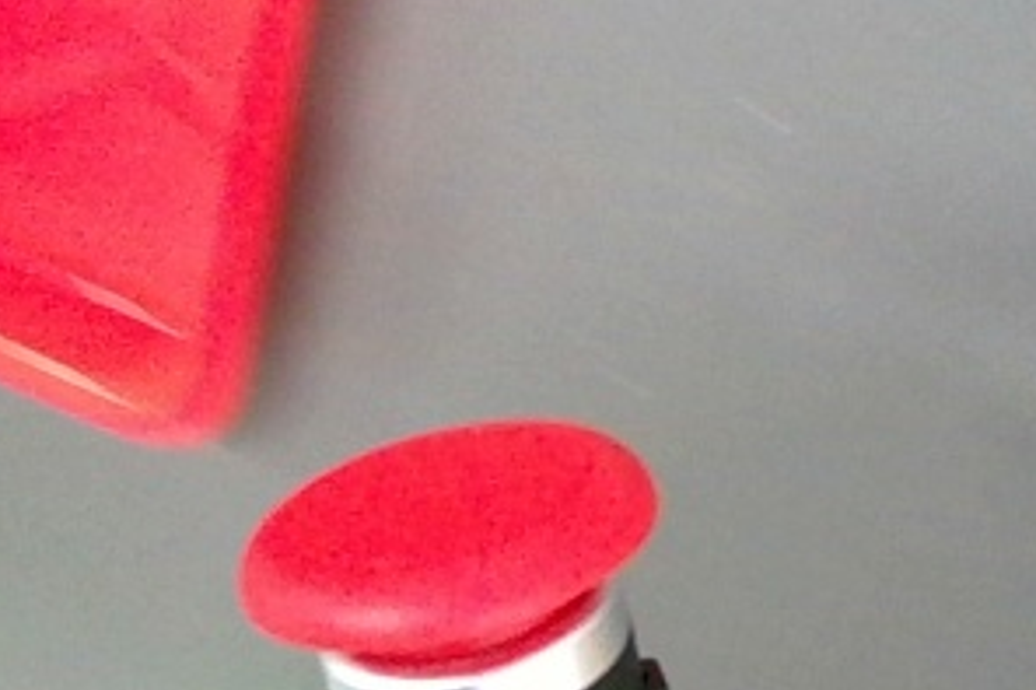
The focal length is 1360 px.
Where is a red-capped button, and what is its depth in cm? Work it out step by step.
Pixel: (446, 548)
Endpoints: (243, 578), (652, 520)
Size in pixels = sqrt((652 - 243)**2 + (578 - 520)**2) = 413 px
Actual size ~ 3.8 cm
Depth = focal length * actual size / size in pixels = 1360 * 3.8 / 413 = 12.5 cm
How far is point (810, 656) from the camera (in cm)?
42.4
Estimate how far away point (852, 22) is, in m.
0.328
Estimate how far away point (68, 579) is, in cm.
49.3
